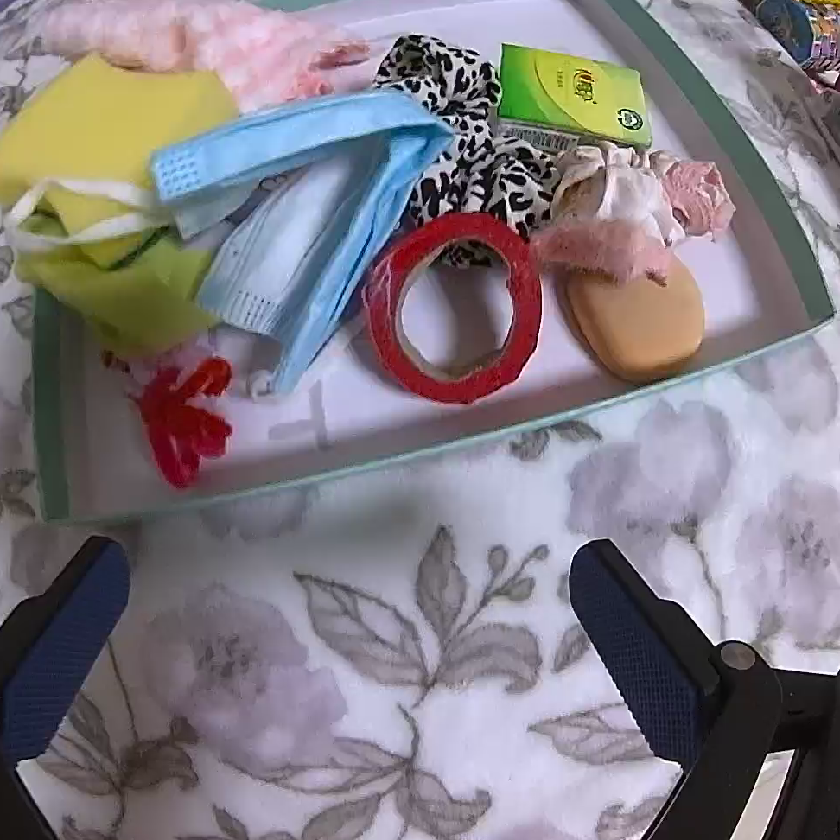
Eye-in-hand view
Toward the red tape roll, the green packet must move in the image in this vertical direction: down.
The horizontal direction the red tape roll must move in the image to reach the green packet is right.
